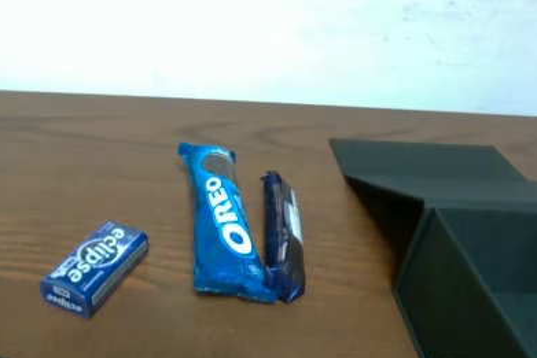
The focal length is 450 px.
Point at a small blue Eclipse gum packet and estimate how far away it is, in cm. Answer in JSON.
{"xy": [80, 284], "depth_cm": 29.2}
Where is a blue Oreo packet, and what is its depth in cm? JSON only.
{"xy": [230, 270], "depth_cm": 30.1}
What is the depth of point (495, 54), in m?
0.599
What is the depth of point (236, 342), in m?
0.292
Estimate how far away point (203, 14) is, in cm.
56.8
